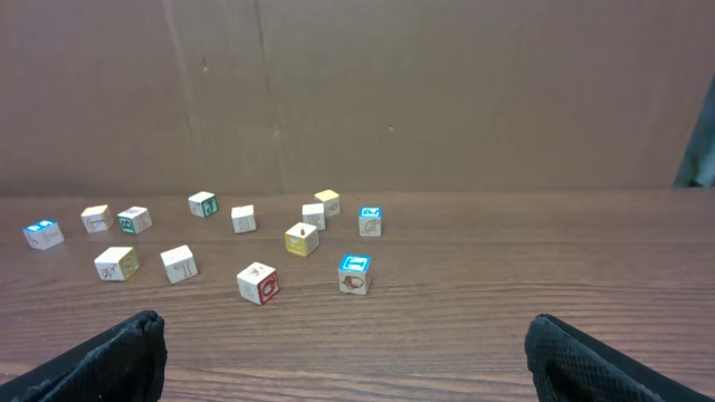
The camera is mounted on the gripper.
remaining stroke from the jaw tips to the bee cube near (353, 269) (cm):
24.7
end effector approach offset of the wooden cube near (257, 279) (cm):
23.6
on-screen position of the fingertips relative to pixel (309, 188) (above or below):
below
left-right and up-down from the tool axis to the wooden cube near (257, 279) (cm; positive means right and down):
-10.2, 16.1
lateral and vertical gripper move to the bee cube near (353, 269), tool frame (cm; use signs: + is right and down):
-0.2, 15.6
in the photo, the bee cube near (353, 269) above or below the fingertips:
above
